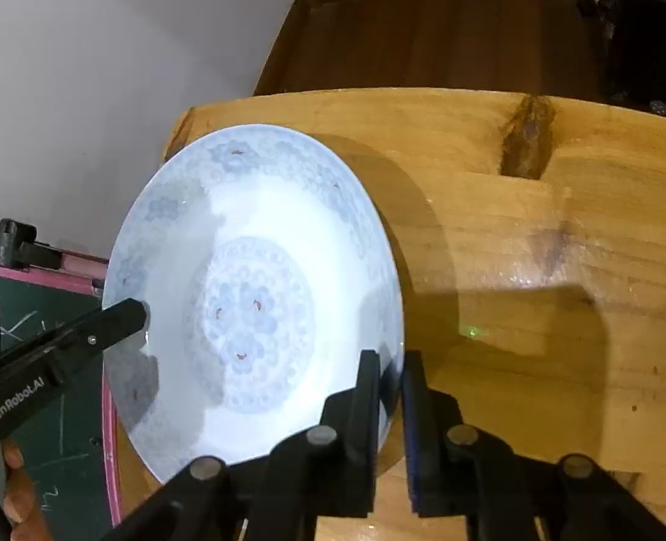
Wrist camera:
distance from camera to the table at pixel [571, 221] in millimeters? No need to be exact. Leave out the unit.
121
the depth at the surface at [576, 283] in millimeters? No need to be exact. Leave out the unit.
117
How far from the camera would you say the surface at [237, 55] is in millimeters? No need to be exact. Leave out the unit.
938
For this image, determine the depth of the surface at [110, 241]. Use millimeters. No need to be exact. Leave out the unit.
737
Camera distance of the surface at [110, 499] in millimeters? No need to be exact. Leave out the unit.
438
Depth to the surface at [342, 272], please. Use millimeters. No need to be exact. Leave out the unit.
148
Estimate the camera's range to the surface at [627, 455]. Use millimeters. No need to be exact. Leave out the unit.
97
